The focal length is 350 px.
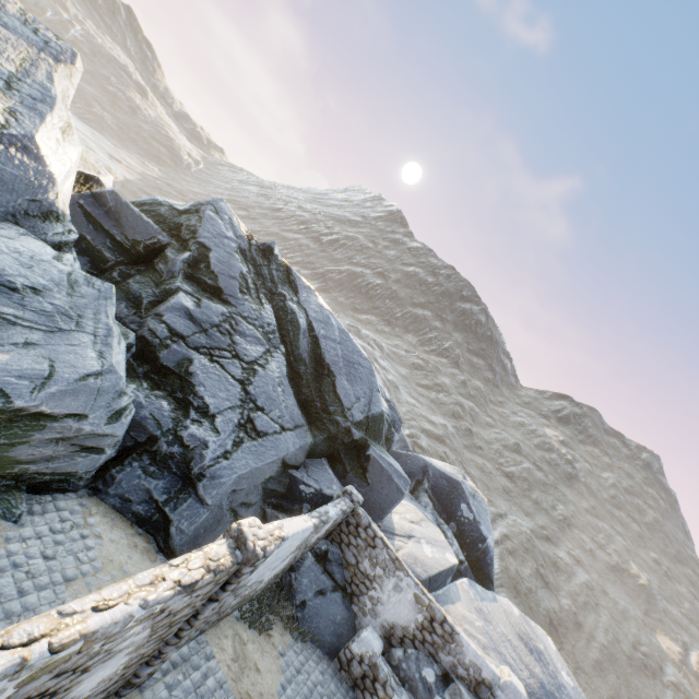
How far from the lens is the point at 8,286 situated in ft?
21.5

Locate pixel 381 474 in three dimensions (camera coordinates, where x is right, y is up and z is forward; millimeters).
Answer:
(1257, -4878, 13633)

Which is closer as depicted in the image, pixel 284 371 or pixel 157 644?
pixel 157 644

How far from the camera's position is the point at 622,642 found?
35469 mm

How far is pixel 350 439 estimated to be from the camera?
1360cm

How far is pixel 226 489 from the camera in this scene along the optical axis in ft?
29.3

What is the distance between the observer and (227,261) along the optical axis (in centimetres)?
1314

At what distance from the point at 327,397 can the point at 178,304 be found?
6.34 meters

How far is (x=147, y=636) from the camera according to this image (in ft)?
15.4

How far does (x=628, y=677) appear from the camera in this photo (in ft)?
105

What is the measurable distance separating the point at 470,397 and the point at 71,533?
72055 mm

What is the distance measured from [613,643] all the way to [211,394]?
47.2 m

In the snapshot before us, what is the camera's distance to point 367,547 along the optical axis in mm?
10891

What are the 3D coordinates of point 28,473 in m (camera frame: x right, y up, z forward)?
(-6.08, -2.35, 6.62)

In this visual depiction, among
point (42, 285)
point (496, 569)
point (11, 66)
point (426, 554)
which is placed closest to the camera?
point (42, 285)

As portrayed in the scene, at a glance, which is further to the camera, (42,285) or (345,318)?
(345,318)

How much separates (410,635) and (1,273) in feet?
43.4

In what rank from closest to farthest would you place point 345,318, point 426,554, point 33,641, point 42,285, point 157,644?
point 33,641
point 157,644
point 42,285
point 426,554
point 345,318

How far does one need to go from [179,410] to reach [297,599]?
20.6ft

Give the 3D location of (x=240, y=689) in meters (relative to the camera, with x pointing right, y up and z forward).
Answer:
(-2.24, -7.01, 7.20)

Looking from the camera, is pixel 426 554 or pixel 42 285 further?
pixel 426 554

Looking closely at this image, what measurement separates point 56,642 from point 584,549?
2494 inches

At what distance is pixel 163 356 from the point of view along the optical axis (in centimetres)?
961
